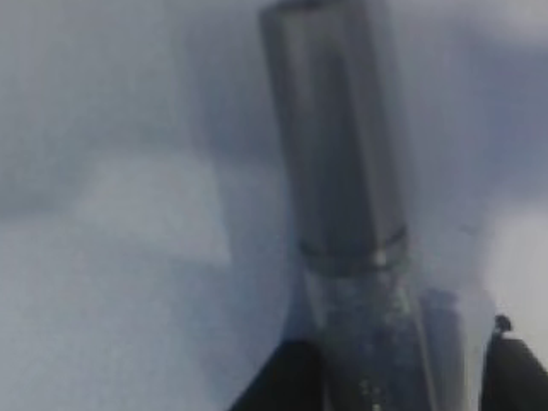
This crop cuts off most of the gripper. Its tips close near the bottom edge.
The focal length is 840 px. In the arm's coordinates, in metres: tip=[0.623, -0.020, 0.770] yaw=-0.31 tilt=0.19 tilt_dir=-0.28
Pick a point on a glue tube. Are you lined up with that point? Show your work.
Glue tube: pixel (338, 149)
Where the gripper would land: (403, 401)
Offset right in the image ~ -0.009 m
Offset up in the image ~ 0.039 m
Image right, in the arm's axes = (cos(yaw), sin(yaw)) = (cos(-0.31), sin(-0.31)) = (0.952, -0.305)
Image up, in the arm's axes = (-sin(yaw), cos(yaw)) = (0.305, 0.952)
Move = offset right * image right + offset up * image up = -0.009 * (0.952, -0.305) + 0.039 * (0.305, 0.952) = (0.003, 0.040) m
New position = tip + move = (0.623, -0.020) + (0.003, 0.040) = (0.626, 0.020) m
Distance to move = sqrt(0.003**2 + 0.040**2) = 0.040 m
Lined up (within 0.02 m)? 0.040 >= 0.02, so no
